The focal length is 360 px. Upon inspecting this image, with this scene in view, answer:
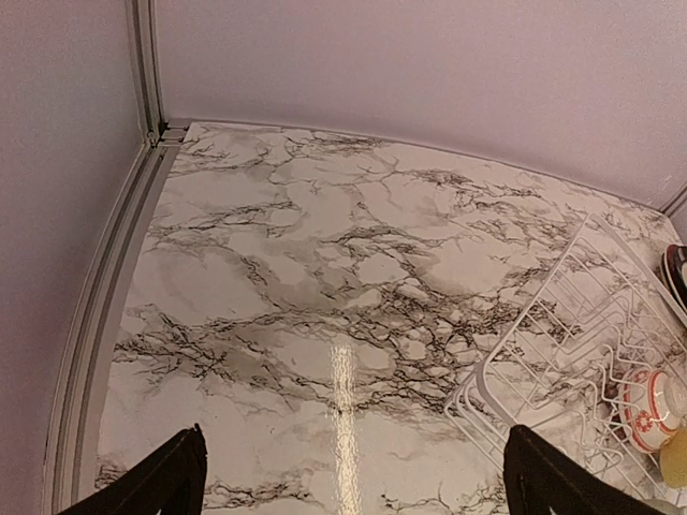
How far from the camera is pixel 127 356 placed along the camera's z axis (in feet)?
0.927

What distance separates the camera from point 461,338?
36.9 cm

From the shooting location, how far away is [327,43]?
42.6 centimetres

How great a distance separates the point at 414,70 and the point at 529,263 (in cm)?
31.7

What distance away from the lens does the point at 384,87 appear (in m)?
0.486

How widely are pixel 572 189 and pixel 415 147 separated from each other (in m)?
0.339

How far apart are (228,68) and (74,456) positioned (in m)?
0.502

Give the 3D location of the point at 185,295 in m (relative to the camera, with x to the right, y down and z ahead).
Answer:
(-0.163, 0.030, 0.331)

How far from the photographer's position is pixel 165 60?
416 millimetres

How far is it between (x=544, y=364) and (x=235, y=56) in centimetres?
56.2

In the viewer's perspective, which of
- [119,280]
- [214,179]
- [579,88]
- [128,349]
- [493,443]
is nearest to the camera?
[128,349]

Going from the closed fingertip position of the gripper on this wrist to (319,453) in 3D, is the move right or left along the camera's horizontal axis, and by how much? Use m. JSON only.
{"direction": "left", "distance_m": 0.027}

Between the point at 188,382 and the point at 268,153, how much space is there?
0.315 m

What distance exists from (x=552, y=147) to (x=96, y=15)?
723mm

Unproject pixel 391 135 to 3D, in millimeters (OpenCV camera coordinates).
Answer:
(66, -209, 559)

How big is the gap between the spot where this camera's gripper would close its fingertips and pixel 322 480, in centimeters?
21.3

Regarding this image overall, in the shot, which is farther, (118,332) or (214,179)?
(214,179)

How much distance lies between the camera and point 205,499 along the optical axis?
0.233 meters

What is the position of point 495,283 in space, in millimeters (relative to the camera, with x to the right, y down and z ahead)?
(179, 24, 423)

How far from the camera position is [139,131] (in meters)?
0.463

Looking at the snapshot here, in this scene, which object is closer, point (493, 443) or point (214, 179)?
point (493, 443)

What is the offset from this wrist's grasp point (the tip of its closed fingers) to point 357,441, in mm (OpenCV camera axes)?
(6, 100, 196)

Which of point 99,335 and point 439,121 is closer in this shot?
point 99,335

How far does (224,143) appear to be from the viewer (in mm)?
466

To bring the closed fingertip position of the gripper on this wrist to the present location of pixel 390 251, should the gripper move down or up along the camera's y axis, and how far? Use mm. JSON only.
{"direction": "up", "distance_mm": 68}

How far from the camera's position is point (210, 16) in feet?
1.227

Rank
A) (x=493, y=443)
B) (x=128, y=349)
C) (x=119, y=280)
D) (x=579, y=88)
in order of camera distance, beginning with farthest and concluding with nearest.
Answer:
(x=579, y=88) → (x=119, y=280) → (x=493, y=443) → (x=128, y=349)
